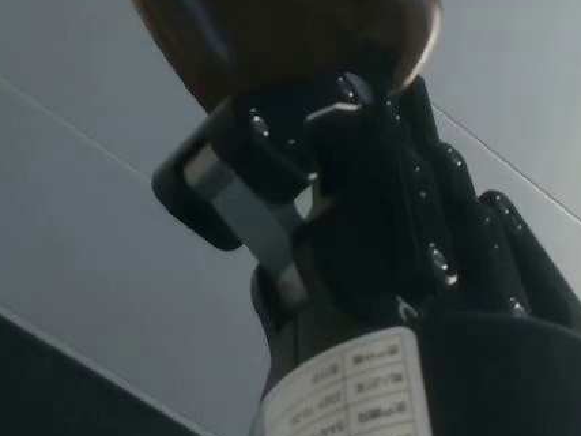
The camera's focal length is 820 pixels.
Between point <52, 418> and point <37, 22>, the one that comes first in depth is point <37, 22>.
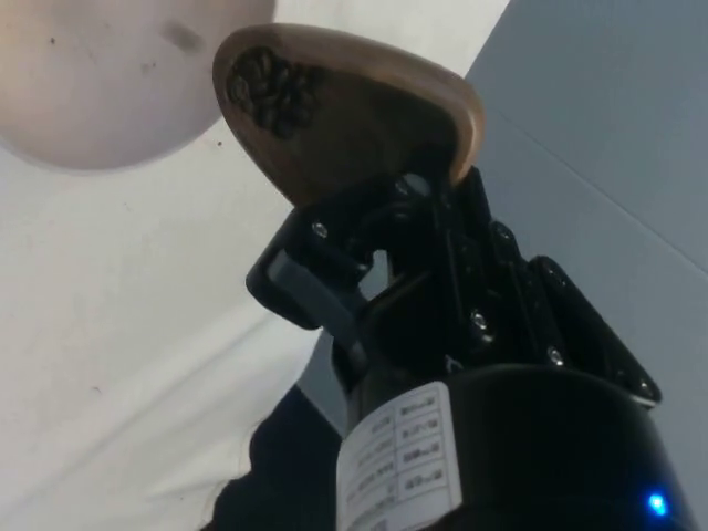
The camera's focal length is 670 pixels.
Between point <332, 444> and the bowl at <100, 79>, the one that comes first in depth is the bowl at <100, 79>.
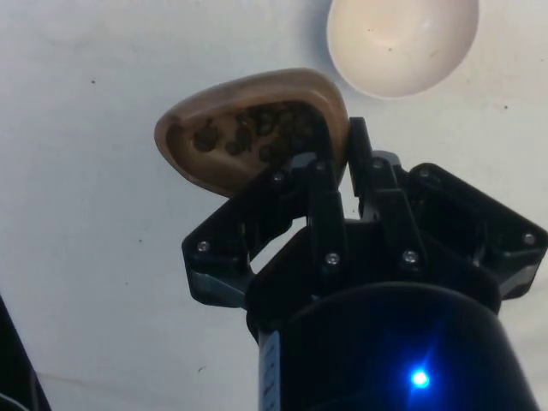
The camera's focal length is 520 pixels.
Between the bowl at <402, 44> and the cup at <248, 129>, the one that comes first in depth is the cup.
